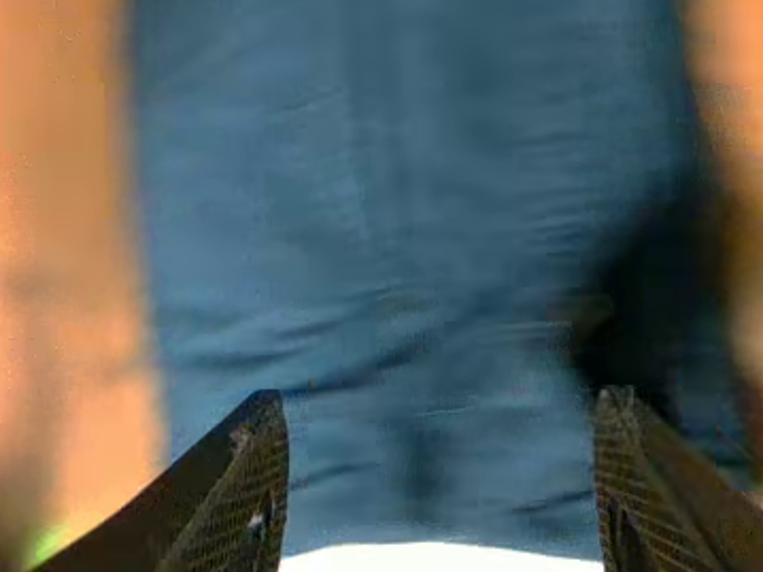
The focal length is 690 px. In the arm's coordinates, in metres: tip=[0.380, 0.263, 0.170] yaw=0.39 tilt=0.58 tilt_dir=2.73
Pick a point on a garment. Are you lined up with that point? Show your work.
Garment: at (417, 143)
Where the gripper would land: (640, 276)
Error right in the picture: about -0.087 m
Error up in the picture: about 0.050 m
Picture right, in the arm's axes = (cos(yaw), sin(yaw)) = (cos(0.39), sin(0.39)) = (0.925, 0.380)
Picture up, in the arm's axes = (-sin(yaw), cos(yaw)) = (-0.380, 0.925)
Move = error right * picture right + error up * picture up = -0.087 * (0.925, 0.380) + 0.050 * (-0.380, 0.925) = (-0.099, 0.013) m
Goal = tip + move = (0.380, 0.263) + (-0.099, 0.013) = (0.281, 0.276) m
Distance to move = sqrt((-0.099)^2 + 0.013^2) = 0.100 m
Lined up (within 0.02 m)? 0.100 >= 0.02, so no
